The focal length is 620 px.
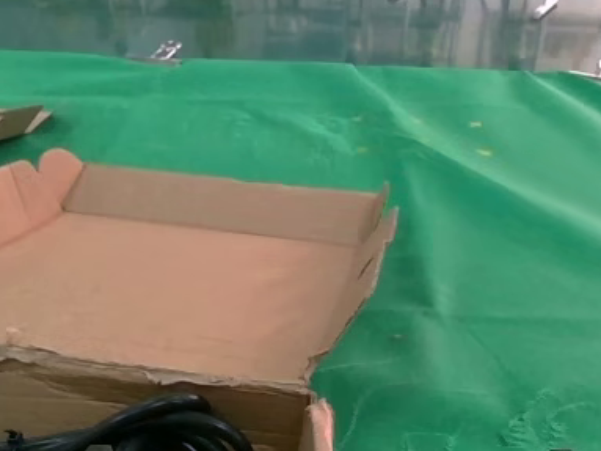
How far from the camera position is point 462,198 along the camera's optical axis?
0.465 meters

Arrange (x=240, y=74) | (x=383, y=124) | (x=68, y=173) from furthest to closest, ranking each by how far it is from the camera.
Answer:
(x=240, y=74), (x=383, y=124), (x=68, y=173)

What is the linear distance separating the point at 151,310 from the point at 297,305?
80 millimetres

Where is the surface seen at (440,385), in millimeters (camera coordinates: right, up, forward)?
(72, -83, 319)

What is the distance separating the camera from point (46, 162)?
45.0 centimetres

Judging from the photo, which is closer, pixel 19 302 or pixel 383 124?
pixel 19 302

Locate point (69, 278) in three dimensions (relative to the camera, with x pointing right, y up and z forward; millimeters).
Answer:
(-135, -31, 362)

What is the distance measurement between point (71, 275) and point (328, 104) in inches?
13.10

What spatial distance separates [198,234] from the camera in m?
0.424

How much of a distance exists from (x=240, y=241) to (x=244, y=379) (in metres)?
0.157

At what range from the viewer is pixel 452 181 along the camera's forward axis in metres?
0.485

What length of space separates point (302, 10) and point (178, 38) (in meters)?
0.694

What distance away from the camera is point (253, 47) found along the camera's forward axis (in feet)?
9.227

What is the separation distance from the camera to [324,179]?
49.5 cm

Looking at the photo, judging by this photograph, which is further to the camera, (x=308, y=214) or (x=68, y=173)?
(x=68, y=173)

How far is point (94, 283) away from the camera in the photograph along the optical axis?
358 mm

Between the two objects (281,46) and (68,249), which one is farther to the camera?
(281,46)

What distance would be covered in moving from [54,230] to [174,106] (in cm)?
23.4

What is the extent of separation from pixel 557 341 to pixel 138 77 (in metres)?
0.522

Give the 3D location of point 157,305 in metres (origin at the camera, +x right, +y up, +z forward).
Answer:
(-0.078, -0.044, 0.339)

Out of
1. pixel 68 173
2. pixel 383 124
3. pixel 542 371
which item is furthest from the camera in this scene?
pixel 383 124

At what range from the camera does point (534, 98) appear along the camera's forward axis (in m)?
0.619

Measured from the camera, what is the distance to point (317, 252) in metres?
0.405
